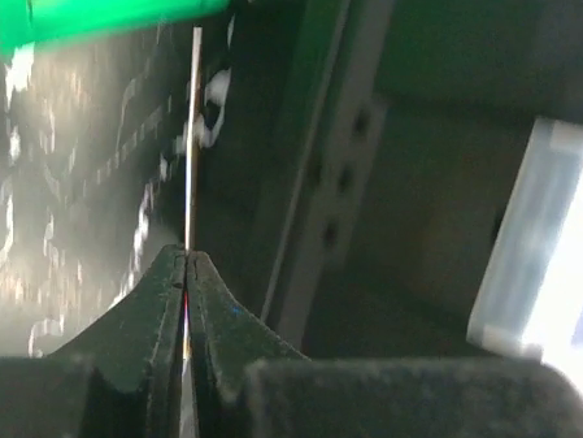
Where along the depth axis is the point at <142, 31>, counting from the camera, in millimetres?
Around 289 mm
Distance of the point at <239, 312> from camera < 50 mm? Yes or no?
No
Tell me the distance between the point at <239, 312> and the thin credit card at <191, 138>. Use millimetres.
Around 241 mm
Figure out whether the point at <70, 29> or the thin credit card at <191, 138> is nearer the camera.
The point at <70, 29>
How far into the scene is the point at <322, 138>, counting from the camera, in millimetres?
Around 243 mm
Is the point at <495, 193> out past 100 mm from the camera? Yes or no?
Yes
